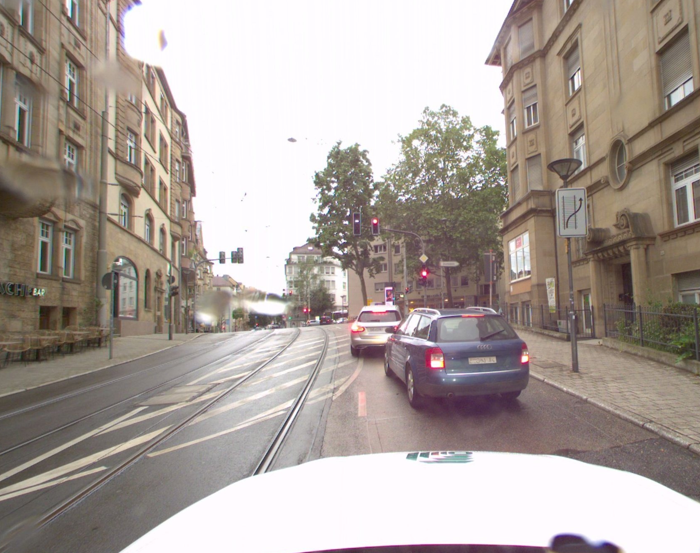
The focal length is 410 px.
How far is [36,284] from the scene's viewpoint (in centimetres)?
1691

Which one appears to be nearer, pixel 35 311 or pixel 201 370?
pixel 201 370

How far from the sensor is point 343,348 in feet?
46.4

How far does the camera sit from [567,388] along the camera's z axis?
6.02 metres

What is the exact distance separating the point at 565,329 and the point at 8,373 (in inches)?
710

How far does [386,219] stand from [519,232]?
3688cm

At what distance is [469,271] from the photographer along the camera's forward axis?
164 feet

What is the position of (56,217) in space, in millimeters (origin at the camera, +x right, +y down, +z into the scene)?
(-10756, -2136, 18344)

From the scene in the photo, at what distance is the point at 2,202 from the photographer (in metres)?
15.4

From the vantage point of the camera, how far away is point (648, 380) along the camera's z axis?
608 centimetres

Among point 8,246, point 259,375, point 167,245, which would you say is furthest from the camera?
point 167,245

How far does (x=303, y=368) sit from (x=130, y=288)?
19.8m

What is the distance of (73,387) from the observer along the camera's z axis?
1023 centimetres

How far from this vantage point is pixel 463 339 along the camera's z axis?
5.32 metres

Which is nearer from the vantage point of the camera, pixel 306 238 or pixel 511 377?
pixel 511 377

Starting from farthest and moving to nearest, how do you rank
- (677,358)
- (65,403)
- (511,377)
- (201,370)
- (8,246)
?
(8,246) > (201,370) > (65,403) > (677,358) > (511,377)

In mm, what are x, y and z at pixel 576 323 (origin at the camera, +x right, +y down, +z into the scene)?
(9200, 1857, 14825)

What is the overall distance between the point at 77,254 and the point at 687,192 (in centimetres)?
2270

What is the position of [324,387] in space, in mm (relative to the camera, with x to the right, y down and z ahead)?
(-378, 2027, 7601)

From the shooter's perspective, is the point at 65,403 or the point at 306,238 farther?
the point at 306,238

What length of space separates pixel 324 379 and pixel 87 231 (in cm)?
1648

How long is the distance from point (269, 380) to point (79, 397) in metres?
3.37

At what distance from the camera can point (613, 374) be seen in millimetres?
6690
